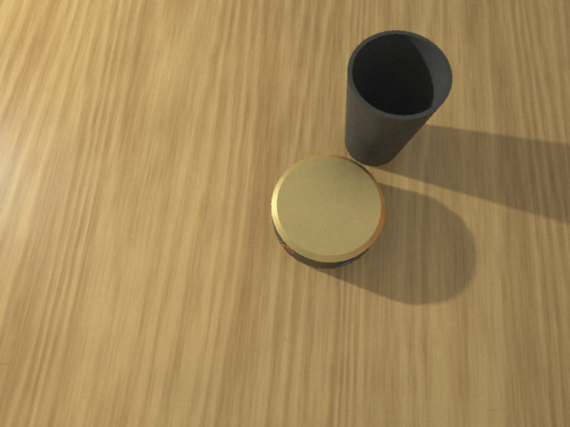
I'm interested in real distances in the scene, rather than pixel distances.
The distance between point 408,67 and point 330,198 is 111 millimetres.
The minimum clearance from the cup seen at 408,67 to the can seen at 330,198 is 12 millimetres.
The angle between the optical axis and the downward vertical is 18°.
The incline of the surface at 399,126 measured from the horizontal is 84°.
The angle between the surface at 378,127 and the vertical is 6°.
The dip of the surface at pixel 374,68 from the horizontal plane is 84°.
